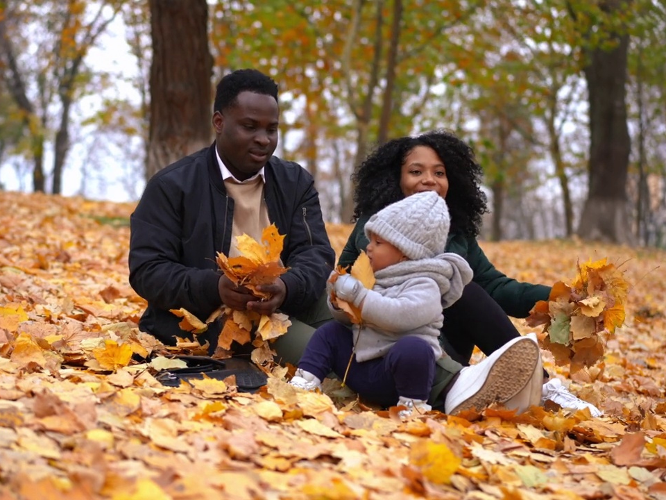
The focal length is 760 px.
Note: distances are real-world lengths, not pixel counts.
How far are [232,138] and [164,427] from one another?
5.42 feet

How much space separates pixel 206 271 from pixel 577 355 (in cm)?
171

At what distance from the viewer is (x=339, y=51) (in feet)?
54.4

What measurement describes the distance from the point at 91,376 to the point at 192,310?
0.68 meters

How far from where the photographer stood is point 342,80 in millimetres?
19807

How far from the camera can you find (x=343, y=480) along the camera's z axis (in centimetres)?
214

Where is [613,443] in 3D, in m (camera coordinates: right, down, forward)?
(1.10, 0.76, 3.07)

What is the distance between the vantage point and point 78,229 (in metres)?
8.54

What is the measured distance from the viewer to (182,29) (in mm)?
8460

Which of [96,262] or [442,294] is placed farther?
[96,262]

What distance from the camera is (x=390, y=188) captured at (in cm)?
389

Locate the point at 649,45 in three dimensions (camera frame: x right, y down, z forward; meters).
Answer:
(7.72, -5.00, 19.13)

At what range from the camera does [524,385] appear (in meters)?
3.06

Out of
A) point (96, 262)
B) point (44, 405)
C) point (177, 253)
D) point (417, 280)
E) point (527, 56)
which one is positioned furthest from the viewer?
point (527, 56)

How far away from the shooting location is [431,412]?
10.2 feet

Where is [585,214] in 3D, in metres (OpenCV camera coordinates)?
(5.08, -0.72, 15.71)

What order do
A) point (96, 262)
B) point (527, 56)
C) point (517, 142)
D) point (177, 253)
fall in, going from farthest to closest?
point (517, 142)
point (527, 56)
point (96, 262)
point (177, 253)

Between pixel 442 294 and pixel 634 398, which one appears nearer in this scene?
pixel 442 294

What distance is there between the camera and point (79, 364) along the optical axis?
10.5 ft

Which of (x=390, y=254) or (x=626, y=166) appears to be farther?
(x=626, y=166)

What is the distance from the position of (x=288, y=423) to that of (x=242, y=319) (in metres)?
0.82

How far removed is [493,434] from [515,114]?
27.4 metres

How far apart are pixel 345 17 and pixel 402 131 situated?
720 centimetres
